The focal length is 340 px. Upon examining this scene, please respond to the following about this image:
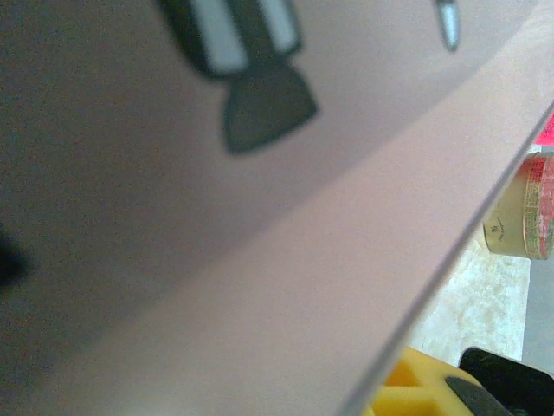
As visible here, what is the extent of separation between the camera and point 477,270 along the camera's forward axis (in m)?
0.300

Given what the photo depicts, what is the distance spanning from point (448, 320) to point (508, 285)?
0.173 meters

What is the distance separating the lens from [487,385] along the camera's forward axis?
14.5 centimetres

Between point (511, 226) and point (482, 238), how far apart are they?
0.97 inches

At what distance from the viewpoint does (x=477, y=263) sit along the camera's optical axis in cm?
29.9

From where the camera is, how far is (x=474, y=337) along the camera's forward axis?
306mm

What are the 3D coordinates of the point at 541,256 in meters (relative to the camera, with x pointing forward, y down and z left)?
(0.298, 0.041, -0.239)

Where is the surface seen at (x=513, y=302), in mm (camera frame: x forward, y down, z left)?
(397, 108, -286)

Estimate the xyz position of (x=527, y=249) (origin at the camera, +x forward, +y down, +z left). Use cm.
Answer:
(29.1, 3.3, -22.2)

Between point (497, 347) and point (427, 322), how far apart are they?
19.6 cm

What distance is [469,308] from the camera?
0.293 metres

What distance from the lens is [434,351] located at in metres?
0.245

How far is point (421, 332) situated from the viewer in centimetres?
22.9

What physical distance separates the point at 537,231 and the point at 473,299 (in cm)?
7.6

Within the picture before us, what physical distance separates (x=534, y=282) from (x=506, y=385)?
0.465 meters

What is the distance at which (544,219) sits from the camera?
0.292 metres

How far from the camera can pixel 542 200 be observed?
28.0cm

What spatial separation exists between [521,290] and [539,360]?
0.478ft
